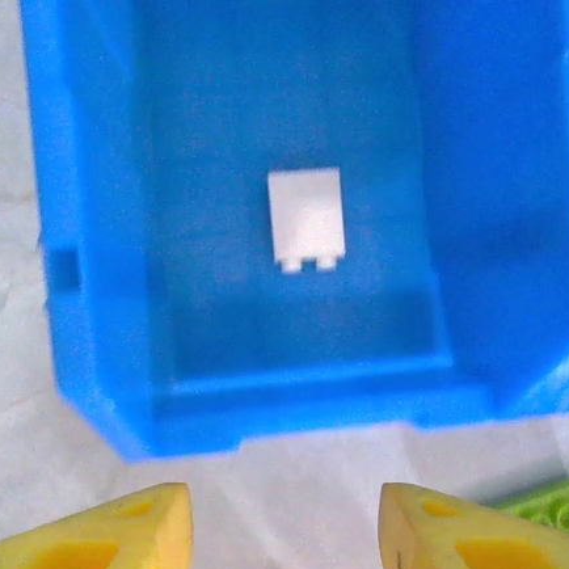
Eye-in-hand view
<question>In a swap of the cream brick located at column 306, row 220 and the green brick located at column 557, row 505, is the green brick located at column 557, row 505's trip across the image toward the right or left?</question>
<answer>Left.</answer>
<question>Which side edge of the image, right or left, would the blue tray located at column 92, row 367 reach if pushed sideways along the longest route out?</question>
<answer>Right.</answer>
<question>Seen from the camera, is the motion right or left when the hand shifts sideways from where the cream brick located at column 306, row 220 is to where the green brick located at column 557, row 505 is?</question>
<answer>Right.</answer>
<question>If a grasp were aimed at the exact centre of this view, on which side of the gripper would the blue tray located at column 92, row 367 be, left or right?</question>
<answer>Left.</answer>
